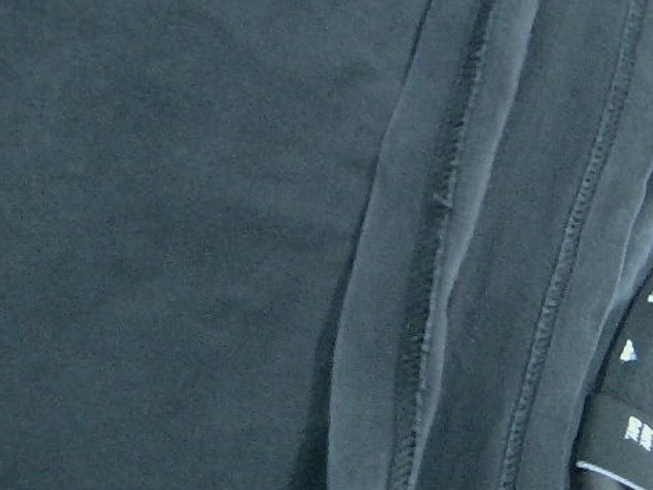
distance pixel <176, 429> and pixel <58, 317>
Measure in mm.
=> 38 mm
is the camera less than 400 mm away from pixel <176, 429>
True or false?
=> true
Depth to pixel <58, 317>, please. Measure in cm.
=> 15.3 cm
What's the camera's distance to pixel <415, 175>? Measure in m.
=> 0.175 m
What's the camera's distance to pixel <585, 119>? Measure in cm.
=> 18.6 cm
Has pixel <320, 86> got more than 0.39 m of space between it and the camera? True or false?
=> false
